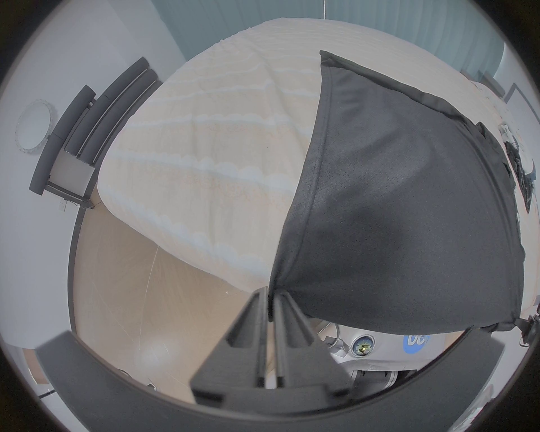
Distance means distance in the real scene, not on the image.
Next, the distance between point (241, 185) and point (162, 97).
distance from point (241, 185) to point (162, 97) is roughly 13.5 inches
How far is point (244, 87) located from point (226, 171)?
distance from point (244, 87) to point (226, 171) is roughly 6.3 inches
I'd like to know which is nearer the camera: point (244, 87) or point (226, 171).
Of point (244, 87) and point (226, 171), the lower depth value goes to point (226, 171).
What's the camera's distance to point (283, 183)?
The picture puts point (283, 183) at a depth of 5.0 inches.
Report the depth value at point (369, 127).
From the lens, point (369, 127) is about 5.1 inches away.
